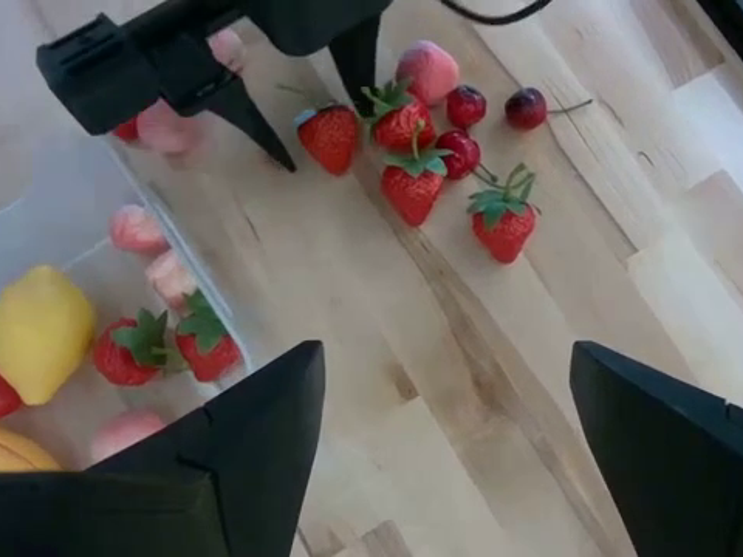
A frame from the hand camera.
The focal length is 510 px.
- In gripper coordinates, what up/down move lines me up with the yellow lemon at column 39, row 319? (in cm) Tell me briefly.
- The gripper should go 4.2 cm down.
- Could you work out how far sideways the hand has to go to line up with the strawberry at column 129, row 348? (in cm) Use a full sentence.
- Lining my fingers up with the strawberry at column 129, row 348 takes a sideways move of 14.2 cm to the left.
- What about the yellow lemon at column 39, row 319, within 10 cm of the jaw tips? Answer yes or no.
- no
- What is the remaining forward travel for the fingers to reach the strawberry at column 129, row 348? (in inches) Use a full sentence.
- Ignoring sideways offset, the strawberry at column 129, row 348 is ahead of the fingertips along the gripper's axis by 4.2 in.
